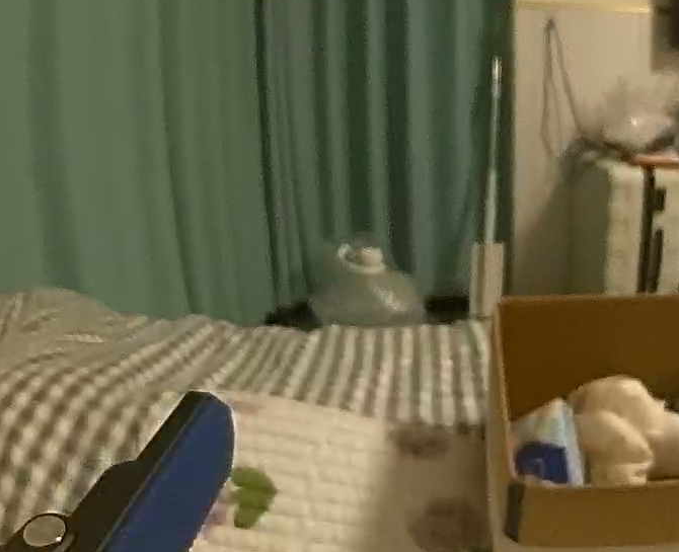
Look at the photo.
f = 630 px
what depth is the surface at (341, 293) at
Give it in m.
1.64 meters
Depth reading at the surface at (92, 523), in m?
0.08 meters
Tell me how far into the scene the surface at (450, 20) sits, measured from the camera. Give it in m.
2.01 meters
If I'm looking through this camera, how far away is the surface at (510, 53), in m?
1.98 meters
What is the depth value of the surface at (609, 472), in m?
0.35 meters
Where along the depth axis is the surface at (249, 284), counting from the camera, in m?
2.04 meters
